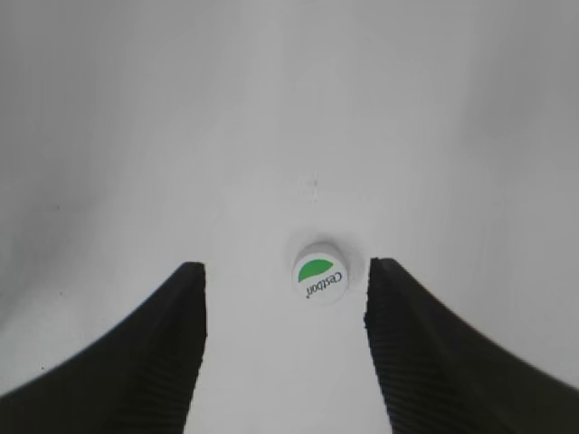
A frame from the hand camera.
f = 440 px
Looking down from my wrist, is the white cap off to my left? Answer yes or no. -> No.
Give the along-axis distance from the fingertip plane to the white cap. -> Approx. 10.1 cm.
